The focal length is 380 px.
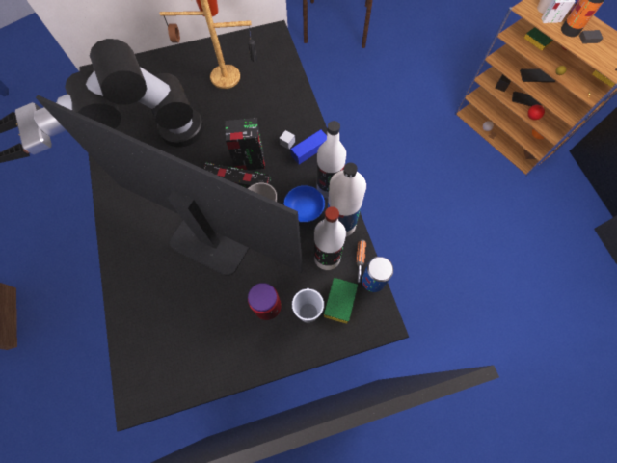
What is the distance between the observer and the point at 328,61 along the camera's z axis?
2.469m

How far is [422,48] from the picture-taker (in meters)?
2.501

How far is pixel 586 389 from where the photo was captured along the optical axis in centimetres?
172.4

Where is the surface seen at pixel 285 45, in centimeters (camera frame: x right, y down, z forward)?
(-8.3, -68.2, 141.4)

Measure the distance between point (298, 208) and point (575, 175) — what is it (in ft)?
5.960

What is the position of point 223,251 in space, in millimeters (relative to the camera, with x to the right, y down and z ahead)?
(-245, 57, 1104)

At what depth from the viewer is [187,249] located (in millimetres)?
1107

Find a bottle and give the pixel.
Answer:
(330, 158)

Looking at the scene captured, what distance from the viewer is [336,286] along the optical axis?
103.0cm

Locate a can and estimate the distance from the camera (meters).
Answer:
[377, 274], 0.958 meters

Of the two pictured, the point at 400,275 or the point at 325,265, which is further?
the point at 400,275

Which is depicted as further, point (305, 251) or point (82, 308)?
point (82, 308)

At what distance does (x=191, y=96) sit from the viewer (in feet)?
4.360

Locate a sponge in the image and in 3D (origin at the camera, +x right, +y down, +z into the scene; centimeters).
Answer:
[340, 300], at (8.5, 18.2, 101.7)

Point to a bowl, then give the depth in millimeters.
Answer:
(306,203), 1166 millimeters

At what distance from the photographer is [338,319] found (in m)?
1.010

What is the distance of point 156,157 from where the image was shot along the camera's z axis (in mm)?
741

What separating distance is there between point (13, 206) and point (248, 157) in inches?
67.68

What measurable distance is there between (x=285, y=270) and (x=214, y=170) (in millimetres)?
381

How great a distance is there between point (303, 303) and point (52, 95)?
2322mm

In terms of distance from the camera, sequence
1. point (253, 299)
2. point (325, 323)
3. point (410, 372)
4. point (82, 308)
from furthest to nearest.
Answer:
point (82, 308), point (410, 372), point (325, 323), point (253, 299)
